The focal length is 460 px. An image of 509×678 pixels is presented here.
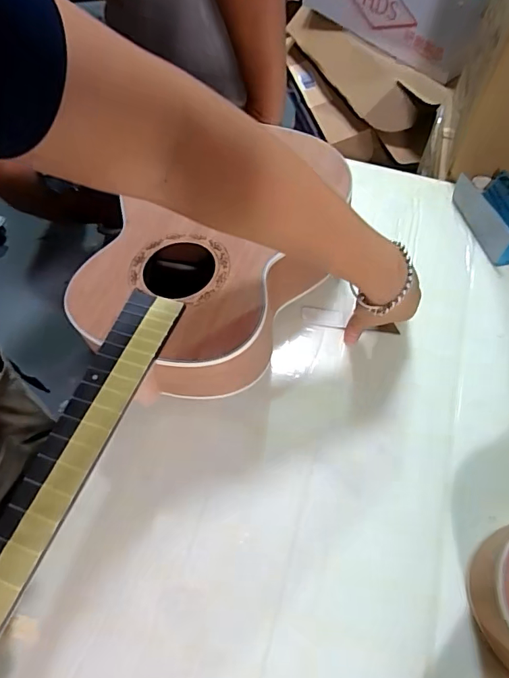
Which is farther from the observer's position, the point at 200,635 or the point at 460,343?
the point at 460,343

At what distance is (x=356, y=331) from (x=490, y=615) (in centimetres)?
26.0

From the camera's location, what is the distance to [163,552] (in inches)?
15.10

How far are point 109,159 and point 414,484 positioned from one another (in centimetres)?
34.9

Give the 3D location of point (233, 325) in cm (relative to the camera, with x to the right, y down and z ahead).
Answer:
(-1.6, -1.1, 37.3)

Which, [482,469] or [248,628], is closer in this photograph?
[248,628]

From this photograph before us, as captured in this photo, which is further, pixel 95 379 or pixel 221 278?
pixel 221 278

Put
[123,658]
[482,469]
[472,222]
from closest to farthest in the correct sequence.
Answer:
[123,658] < [482,469] < [472,222]

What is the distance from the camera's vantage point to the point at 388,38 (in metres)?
0.801

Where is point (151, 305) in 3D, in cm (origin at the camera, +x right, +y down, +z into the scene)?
(-8.4, -2.7, 38.4)

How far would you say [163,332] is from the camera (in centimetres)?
36.9

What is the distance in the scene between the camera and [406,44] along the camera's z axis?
0.788 meters

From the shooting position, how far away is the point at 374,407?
443 mm

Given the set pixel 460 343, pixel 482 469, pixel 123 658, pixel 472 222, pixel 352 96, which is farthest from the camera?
pixel 352 96

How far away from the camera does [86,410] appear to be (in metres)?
0.339

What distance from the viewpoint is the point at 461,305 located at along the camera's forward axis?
19.50 inches

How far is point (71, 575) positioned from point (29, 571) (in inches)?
3.98

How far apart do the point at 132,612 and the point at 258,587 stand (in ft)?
0.330

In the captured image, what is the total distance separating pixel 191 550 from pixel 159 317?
197 millimetres

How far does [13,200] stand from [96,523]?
0.738 m

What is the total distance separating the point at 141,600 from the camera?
14.44 inches

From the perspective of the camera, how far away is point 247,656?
1.135ft

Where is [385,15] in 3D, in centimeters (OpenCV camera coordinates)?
(22.1, -54.1, 77.6)
